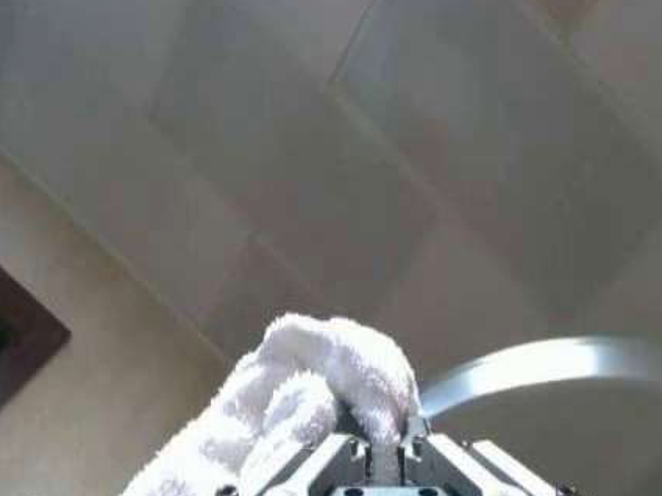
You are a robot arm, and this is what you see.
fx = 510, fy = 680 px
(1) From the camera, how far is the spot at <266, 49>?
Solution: 94.4 centimetres, roughly.
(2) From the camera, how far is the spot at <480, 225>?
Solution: 90.6 centimetres, roughly.
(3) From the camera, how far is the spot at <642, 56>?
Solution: 74.7 centimetres, roughly.
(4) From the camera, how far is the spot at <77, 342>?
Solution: 108.0 centimetres, roughly.
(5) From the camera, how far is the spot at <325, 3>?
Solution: 87.7 centimetres, roughly.
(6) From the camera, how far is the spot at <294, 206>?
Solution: 102.6 centimetres, roughly.
